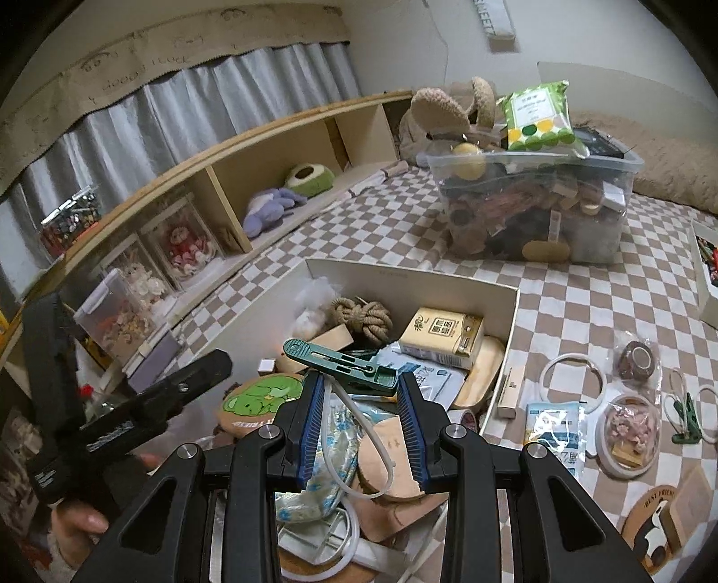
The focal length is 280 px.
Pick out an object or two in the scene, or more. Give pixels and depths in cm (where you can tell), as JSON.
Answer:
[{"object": "checked cover", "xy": [583, 323], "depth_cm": 27.7}, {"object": "green clothes peg", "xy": [340, 366], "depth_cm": 11.6}, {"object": "white ring", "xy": [572, 381]}, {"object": "small packet", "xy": [554, 430], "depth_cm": 19.3}]

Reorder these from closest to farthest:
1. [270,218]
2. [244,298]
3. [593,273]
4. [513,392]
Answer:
[513,392] < [593,273] < [244,298] < [270,218]

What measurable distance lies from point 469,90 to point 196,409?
118.3 cm

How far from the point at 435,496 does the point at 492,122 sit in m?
0.470

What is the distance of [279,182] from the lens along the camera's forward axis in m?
0.890

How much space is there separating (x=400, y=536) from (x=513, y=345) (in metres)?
0.246

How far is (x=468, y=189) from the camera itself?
0.384 meters

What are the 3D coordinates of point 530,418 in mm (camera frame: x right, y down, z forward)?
(162, 105, 215)

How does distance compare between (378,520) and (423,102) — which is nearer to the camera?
(378,520)

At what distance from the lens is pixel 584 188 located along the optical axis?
0.280 meters

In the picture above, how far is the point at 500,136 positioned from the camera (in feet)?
1.017

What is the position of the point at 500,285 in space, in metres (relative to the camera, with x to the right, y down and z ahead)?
(0.124, -0.020, 0.225)

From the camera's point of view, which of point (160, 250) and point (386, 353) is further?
point (160, 250)

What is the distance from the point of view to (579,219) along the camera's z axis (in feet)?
1.044

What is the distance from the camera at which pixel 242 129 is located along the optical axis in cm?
79.2

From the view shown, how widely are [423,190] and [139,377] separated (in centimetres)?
83.6

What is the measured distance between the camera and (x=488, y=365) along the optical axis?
240 mm

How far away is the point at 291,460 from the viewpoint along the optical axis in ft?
0.227
